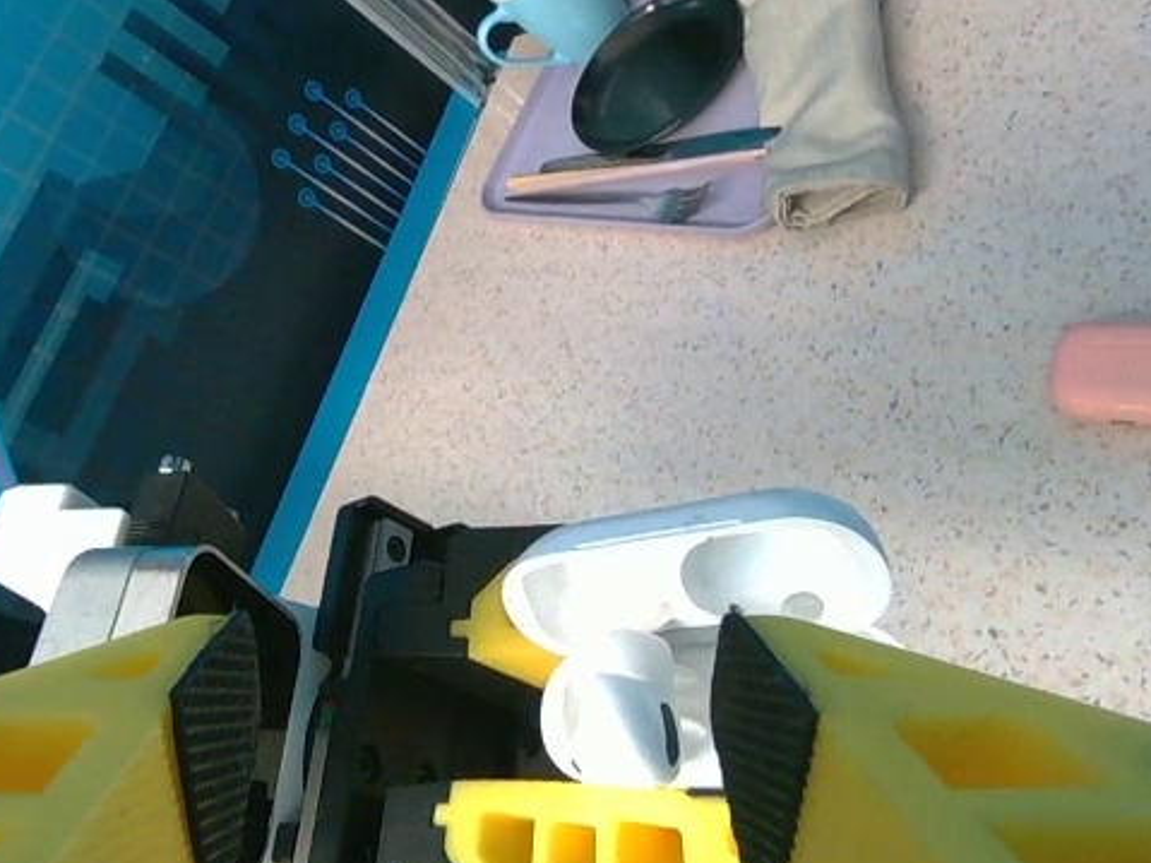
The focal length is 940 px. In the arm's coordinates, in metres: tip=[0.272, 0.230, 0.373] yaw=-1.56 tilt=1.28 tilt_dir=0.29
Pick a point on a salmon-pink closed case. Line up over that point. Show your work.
Salmon-pink closed case: pixel (1137, 371)
Going straight down, the gripper lands: below the image
Error right in the image ≈ 0.052 m
Error up in the image ≈ 0.194 m
Image right, in the arm's axes = (cos(yaw), sin(yaw)) = (cos(-1.56), sin(-1.56)) = (0.011, -1.000)
Image up, in the arm's axes = (-sin(yaw), cos(yaw)) = (1.000, 0.011)
Move = error right × image right + error up × image up = 0.052 × (0.011, -1.000) + 0.194 × (1.000, 0.011) = (0.195, -0.050) m
Goal = tip + move = (0.272, 0.230) + (0.195, -0.050) = (0.467, 0.180) m
Length of the move = √(0.195² + (-0.050)²) = 0.201 m
Lined up to begin with (within 0.02 m)? 0.201 ≥ 0.02, so no
